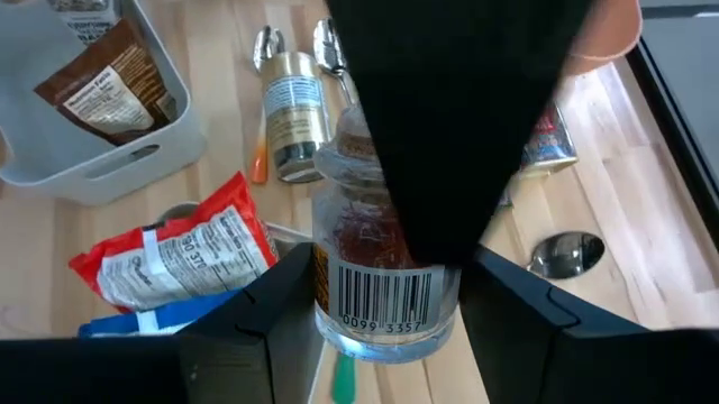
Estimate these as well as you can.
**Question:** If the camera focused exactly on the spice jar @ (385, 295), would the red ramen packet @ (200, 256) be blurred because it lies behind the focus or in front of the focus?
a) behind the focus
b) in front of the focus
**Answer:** a

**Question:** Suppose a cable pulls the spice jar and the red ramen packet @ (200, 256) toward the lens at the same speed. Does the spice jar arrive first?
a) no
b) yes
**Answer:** b

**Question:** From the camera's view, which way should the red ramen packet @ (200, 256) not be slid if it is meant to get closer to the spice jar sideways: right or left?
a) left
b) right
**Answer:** a

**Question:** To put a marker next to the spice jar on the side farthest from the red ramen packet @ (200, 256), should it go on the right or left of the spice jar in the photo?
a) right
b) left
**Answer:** a

